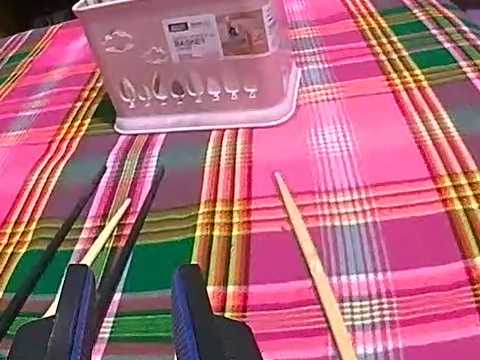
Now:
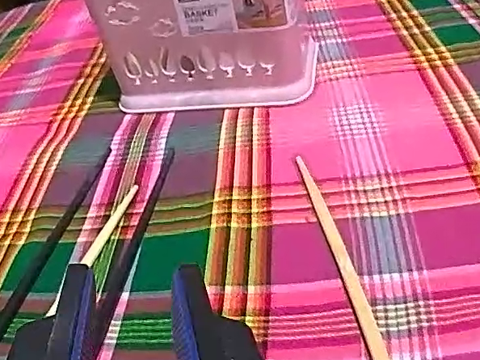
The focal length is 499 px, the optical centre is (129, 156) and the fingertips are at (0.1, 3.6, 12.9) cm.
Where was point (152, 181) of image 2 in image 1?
[143, 196]
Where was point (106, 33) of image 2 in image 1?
[102, 60]
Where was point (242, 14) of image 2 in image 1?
[226, 42]
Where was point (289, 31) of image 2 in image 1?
[271, 58]
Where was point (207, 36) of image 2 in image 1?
[195, 62]
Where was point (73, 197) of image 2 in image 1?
[71, 210]
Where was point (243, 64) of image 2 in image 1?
[229, 88]
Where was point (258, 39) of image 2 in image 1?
[243, 65]
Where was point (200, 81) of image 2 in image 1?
[189, 104]
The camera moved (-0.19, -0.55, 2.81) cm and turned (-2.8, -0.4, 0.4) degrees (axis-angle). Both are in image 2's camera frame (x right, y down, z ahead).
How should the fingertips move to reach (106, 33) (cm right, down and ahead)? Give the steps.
Same point in image 1: (102, 60)
Lens distortion: small
Corrected for the turn = (102, 60) rotated by (2.8, 0.4, -0.4) degrees = (104, 35)
Disparity in x = 104 - 106 = -2 px, too small to triangulate
Depth ≈ 34.1 cm
Right of the camera = (x - centre x) × depth / focal length = (106 - 129) × 34.1 / 499 = -1.6 cm
Down from the camera = (y - centre y) × depth / focal length = (33 - 156) × 34.1 / 499 = -8.4 cm
From the fingertips = (right, down, depth) - fingertips = (-1.6, -8.4, 34.1) - (0.1, 3.6, 12.9) = (-1.7, -12.0, 21.2) cm
Between the fingers? no
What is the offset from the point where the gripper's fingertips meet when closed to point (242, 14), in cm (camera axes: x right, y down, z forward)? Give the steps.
Same point in image 1: (226, 42)
Lens distortion: too large to triangulate
Depth ≈ 29.3 cm
Right of the camera ≈ 6.9 cm
Down from the camera ≈ -8.7 cm
From the fingertips = (right, down, depth) - fingertips = (6.9, -8.7, 29.3) - (0.1, 3.6, 12.9) = (6.8, -12.3, 16.4) cm
Between the fingers? no
